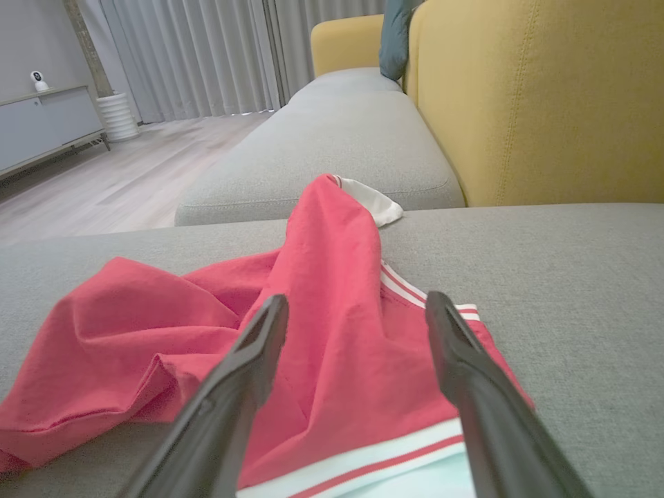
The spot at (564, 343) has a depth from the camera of 0.213 m.
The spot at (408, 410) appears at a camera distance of 0.174 m.
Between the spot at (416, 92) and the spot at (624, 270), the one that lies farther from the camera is the spot at (416, 92).
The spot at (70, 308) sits 0.200 m from the camera.
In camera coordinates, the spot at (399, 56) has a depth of 1.639 m.
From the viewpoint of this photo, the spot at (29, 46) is 2.660 m away.
